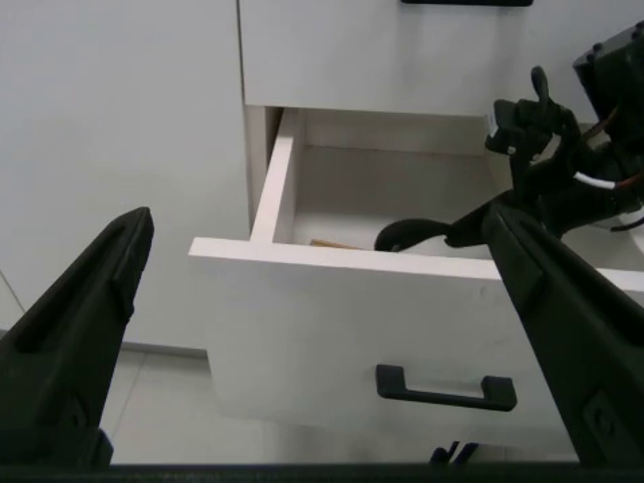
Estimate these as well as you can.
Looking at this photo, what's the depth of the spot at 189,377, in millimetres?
717mm.
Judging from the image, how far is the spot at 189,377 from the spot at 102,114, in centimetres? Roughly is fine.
46cm.
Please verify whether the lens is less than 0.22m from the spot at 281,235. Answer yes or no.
No.
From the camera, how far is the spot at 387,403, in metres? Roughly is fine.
0.37m.
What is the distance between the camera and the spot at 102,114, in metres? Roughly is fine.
0.43m.
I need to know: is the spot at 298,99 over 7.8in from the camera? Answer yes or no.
Yes.
